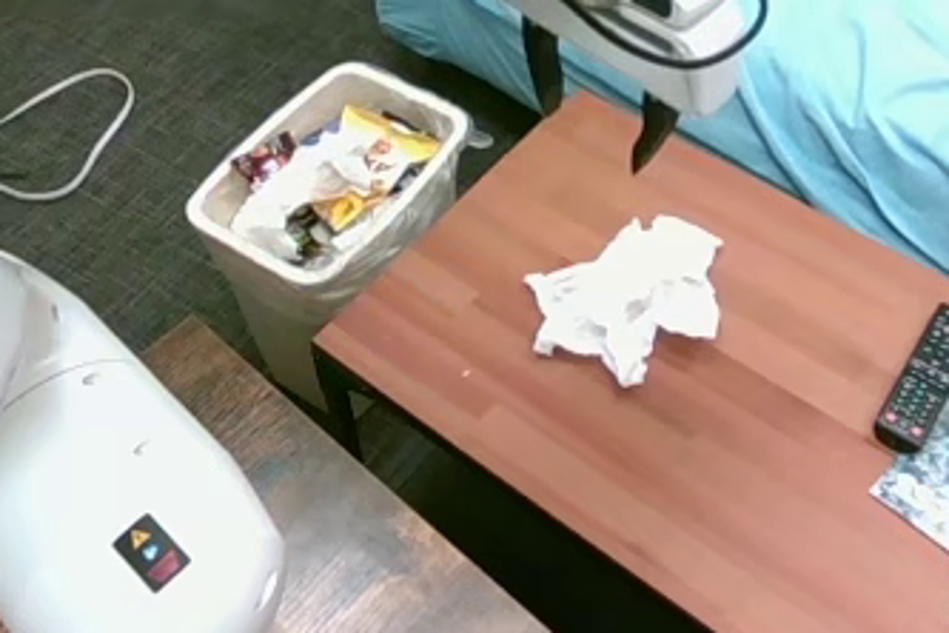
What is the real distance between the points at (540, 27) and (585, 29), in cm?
5.7
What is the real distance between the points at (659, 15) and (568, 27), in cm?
10.0
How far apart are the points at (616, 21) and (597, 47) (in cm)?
3.4
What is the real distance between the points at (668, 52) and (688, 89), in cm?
2.7
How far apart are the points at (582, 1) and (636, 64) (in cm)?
5.5
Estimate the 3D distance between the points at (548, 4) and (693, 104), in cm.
12.6
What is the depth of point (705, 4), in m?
0.652
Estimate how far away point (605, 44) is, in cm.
73.9
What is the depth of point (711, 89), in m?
0.691
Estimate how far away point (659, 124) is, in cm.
76.7
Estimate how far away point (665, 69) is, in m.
0.708
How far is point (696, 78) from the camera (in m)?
0.685
